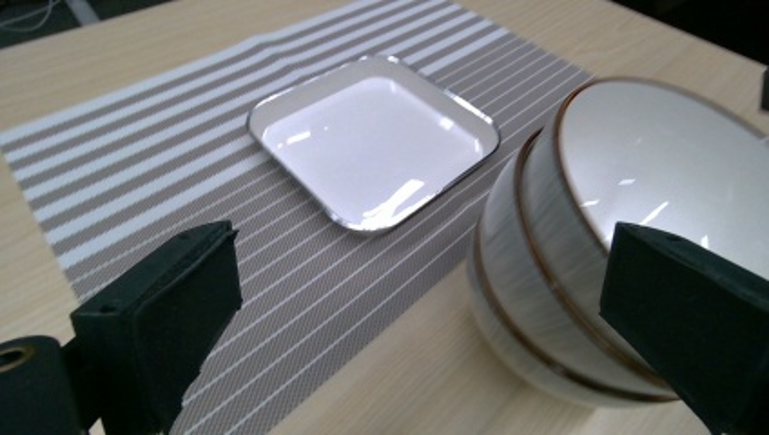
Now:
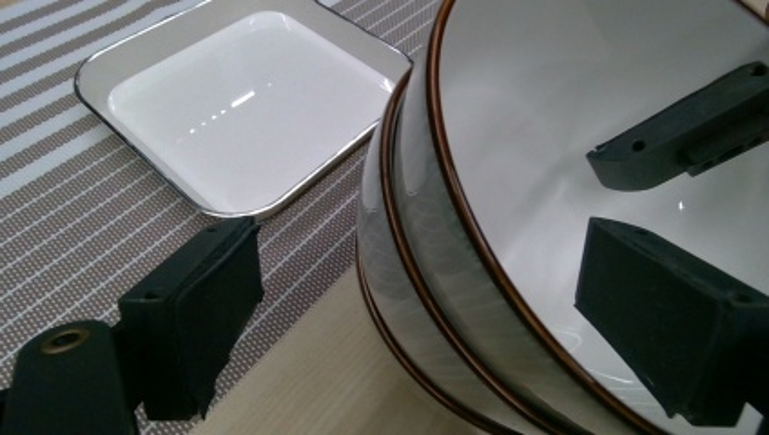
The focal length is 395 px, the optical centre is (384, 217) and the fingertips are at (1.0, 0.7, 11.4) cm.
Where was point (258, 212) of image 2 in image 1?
[380, 228]
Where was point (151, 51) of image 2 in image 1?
[296, 102]
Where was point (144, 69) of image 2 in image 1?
[290, 114]
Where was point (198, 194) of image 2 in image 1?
[332, 210]
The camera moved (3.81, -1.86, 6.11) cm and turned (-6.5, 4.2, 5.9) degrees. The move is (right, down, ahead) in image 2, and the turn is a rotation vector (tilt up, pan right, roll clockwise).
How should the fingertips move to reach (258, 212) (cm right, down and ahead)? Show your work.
Match in image 1: (380, 228)
Lens distortion: small
Corrected for the turn = (380, 228) rotated by (6.5, -4.2, -5.9) degrees = (350, 185)
Disparity in x = 350 - 258 = 92 px
Pixels from centre = 350 - 384 = -34 px
Depth = (focal length * move right - pixels from centre * move ahead) / disparity = (395 * 3.81 - (-34) * 6.11) / 92 = (1504.95 - (-207.74)) / 92 = 1712.69 / 92 = 18.6 cm
Right of the camera = (x - centre x) * depth / focal length = (258 - 384) * 18.6 / 395 = -5.9 cm
Down from the camera = (y - centre y) * depth / focal length = (212 - 217) * 18.6 / 395 = -0.2 cm
From the fingertips = (right, down, depth) - fingertips = (-5.9, -0.2, 18.6) - (1.0, 0.7, 11.4) = (-6.9, -0.9, 7.2) cm
Between the fingers? no
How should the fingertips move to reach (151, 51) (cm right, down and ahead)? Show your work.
Match in image 1: (296, 102)
Lens distortion: small
Corrected for the turn = (296, 102) rotated by (6.5, -4.2, -5.9) degrees = (246, 61)
Disparity in x = 246 - 151 = 95 px
Pixels from centre = 246 - 384 = -138 px
Depth = (focal length * move right - pixels from centre * move ahead) / disparity = (395 * 3.81 - (-138) * 6.11) / 95 = (1504.95 - (-843.18)) / 95 = 2348.13 / 95 = 24.7 cm
Right of the camera ~ -14.8 cm
Down from the camera ~ -10.5 cm
From the fingertips = (right, down, depth) - fingertips = (-14.8, -10.5, 24.7) - (1.0, 0.7, 11.4) = (-15.8, -11.2, 13.3) cm
Between the fingers? no
